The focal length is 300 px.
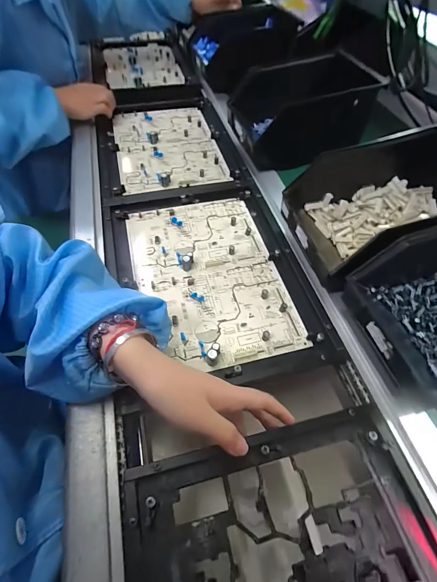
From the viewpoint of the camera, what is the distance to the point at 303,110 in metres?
0.495

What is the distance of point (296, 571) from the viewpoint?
0.246m

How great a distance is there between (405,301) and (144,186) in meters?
0.447

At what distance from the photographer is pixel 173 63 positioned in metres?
0.847

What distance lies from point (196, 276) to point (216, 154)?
1.028ft

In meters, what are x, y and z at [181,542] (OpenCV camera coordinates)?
(-0.031, 0.210, 0.249)

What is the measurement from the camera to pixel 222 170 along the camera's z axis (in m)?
0.568

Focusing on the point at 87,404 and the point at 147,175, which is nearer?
the point at 87,404

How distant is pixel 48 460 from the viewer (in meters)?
0.319

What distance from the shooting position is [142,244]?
17.88 inches

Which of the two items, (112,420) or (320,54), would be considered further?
(320,54)

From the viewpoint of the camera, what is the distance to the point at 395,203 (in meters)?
0.444

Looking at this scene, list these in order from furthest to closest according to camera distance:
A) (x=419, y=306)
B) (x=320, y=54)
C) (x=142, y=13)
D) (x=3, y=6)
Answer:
(x=142, y=13), (x=320, y=54), (x=3, y=6), (x=419, y=306)

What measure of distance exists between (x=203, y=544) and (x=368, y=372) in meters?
0.239

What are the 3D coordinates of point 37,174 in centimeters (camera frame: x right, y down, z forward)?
(-43.6, -28.0, 71.8)

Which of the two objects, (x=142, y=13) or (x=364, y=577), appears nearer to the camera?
(x=364, y=577)

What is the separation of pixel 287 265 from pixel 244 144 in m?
0.288

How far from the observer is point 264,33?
2.224 ft

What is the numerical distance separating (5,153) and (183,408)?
1.750 feet

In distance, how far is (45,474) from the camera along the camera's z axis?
0.309 m

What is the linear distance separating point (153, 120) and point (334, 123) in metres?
0.387

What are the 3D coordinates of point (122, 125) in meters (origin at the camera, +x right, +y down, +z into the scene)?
(-0.211, -0.365, 0.657)

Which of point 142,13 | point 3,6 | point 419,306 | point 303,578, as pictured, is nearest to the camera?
point 303,578
